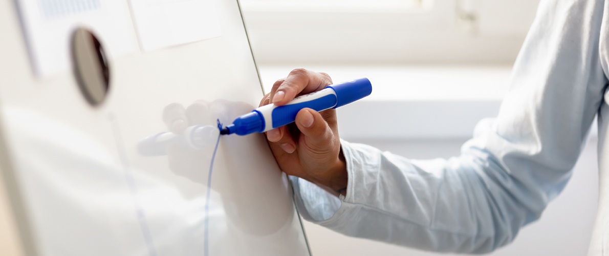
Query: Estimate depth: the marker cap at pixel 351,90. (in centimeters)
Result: 48.2 cm
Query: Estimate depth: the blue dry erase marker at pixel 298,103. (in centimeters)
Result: 44.4 cm
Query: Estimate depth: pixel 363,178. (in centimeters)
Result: 53.3 cm
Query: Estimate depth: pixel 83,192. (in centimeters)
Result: 25.8 cm
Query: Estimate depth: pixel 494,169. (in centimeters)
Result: 67.6 cm
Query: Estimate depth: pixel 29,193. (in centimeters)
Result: 23.8 cm
